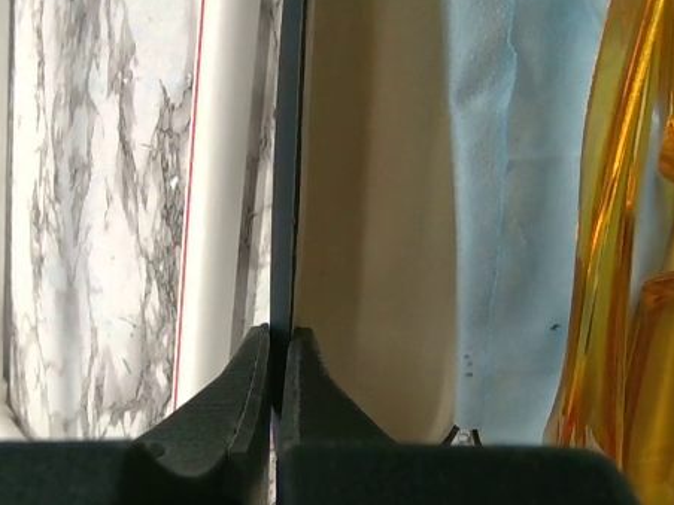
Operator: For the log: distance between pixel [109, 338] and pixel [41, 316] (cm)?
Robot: 14.1
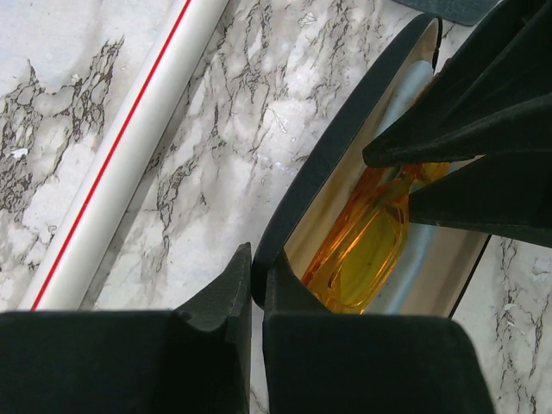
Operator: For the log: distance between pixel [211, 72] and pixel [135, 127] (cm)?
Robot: 6.2
